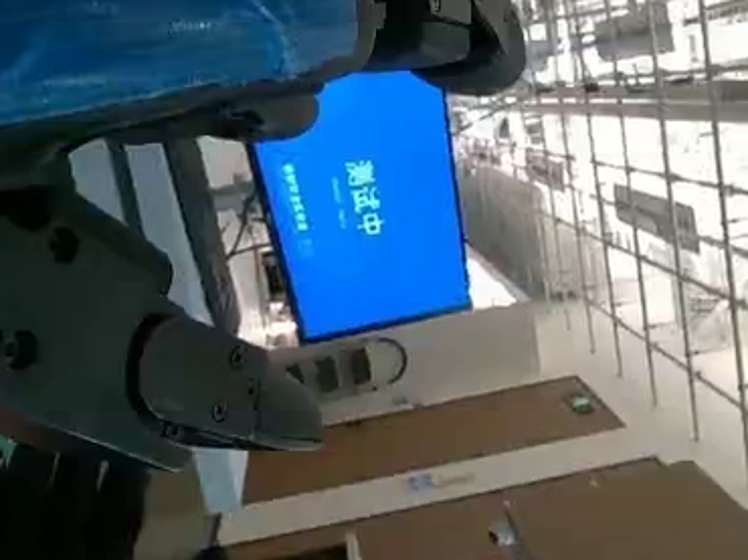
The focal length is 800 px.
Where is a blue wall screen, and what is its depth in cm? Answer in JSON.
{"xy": [358, 207], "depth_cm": 128.5}
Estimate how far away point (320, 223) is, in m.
1.288
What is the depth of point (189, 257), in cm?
116.0
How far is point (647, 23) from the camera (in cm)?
413.9
